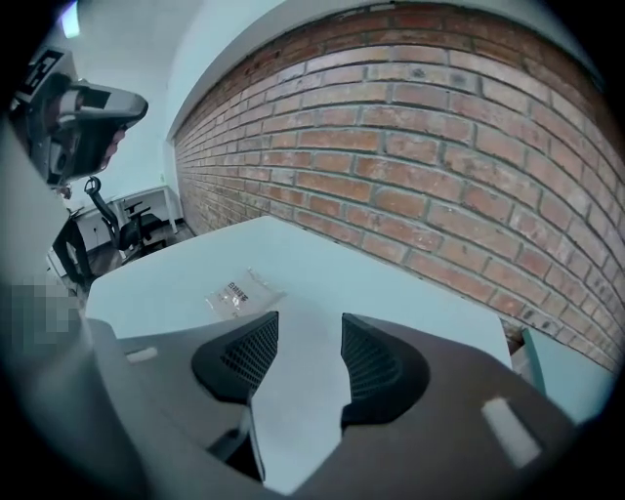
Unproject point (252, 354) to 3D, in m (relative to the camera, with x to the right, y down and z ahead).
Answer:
(-0.032, 0.059, 0.066)

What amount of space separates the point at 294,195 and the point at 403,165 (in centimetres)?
31.4

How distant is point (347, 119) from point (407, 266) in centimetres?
37.4

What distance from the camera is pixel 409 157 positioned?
0.772 ft

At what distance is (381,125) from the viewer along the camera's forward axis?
24.0 cm

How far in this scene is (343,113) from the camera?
0.272m

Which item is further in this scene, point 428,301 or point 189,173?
point 189,173

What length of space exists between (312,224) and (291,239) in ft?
0.286

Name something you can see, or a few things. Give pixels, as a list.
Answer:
- clear packet (236, 293)

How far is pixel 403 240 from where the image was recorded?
11.88 inches

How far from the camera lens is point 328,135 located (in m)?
0.314

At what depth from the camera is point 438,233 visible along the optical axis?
0.817ft

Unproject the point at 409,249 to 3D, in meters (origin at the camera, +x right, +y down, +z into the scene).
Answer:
(0.223, 0.009, 0.299)

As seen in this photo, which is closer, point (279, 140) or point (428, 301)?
point (428, 301)

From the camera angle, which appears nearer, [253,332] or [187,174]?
[253,332]

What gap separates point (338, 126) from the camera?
29.1cm

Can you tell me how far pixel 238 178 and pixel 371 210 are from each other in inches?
23.62

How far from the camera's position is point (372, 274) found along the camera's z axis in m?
0.308
